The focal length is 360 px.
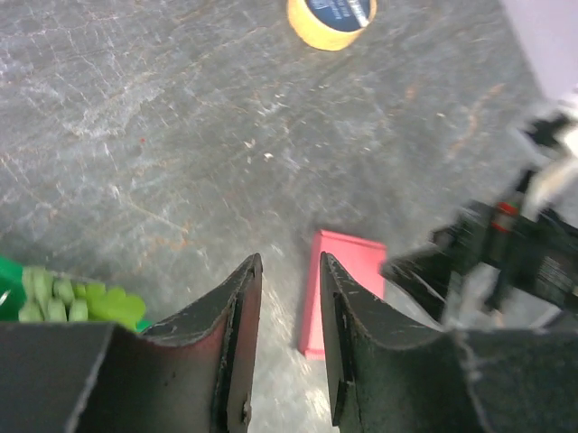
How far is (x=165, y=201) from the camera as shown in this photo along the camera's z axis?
1.161 feet

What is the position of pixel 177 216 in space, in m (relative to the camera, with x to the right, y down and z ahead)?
(-0.118, 0.000, 0.356)

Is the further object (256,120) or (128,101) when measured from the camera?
(256,120)

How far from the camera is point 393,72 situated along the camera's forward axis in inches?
18.92

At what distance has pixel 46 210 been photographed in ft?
1.042

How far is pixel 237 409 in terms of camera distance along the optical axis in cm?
9.2

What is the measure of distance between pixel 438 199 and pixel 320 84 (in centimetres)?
21.7

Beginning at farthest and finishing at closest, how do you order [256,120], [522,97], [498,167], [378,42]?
[522,97], [498,167], [378,42], [256,120]

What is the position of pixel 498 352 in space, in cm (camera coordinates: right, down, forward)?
(1.8, 1.2, 3.1)

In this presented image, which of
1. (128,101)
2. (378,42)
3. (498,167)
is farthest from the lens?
(498,167)

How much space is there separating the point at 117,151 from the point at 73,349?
355 mm

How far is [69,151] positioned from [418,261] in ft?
1.090

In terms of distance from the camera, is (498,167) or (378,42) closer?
(378,42)

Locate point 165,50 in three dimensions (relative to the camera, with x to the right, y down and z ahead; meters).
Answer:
(-0.139, -0.179, 0.378)

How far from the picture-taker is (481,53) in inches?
21.57

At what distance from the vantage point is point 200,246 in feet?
1.177

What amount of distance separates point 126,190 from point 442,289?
0.298 metres

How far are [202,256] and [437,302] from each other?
0.729 feet

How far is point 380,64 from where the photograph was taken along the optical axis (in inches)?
18.70

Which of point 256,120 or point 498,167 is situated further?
point 498,167

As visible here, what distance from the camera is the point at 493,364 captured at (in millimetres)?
30

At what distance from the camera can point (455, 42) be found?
0.532 m

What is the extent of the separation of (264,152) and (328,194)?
8.9 cm
